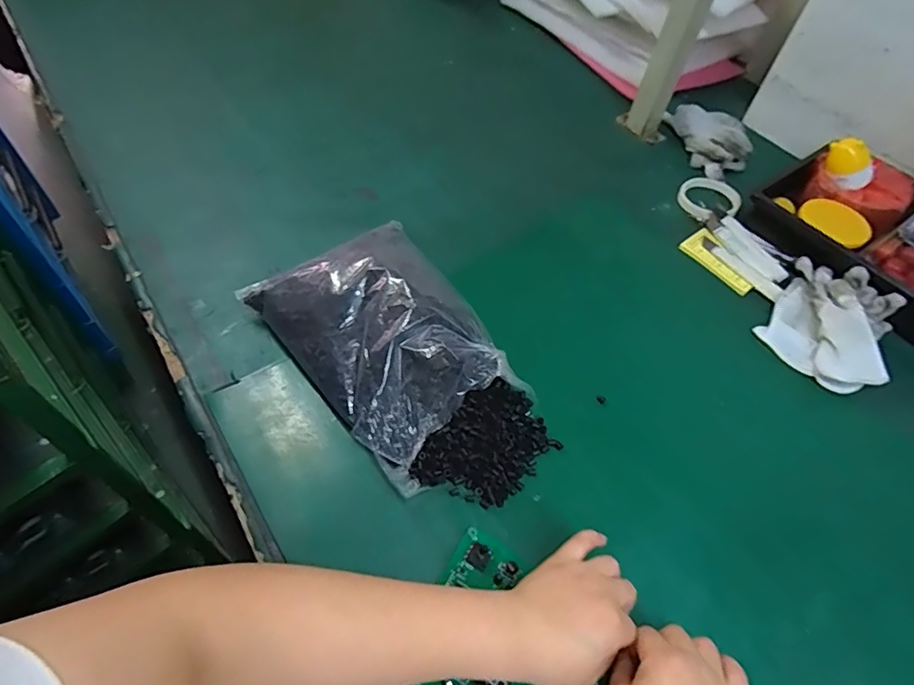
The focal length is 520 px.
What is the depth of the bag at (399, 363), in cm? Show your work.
Opposite edges: (317, 256), (515, 495)
Real size: about 31.7 cm
Size in pixels = sqrt((515 - 317)^2 + (495 - 256)^2) = 310 px
Depth = focal length * real size / size in pixels = 520 * 31.7 / 310 = 53.2 cm
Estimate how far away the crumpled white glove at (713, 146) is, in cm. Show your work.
Opposite edges: (678, 105), (723, 178)
Real size: about 14.2 cm
Size in pixels = sqrt((723 - 678)^2 + (178 - 105)^2) = 86 px
Depth = focal length * real size / size in pixels = 520 * 14.2 / 86 = 85.9 cm
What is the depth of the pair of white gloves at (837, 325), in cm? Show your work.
Opposite edges: (773, 305), (890, 378)
Real size: about 16.7 cm
Size in pixels = sqrt((890 - 773)^2 + (378 - 305)^2) = 138 px
Depth = focal length * real size / size in pixels = 520 * 16.7 / 138 = 62.9 cm
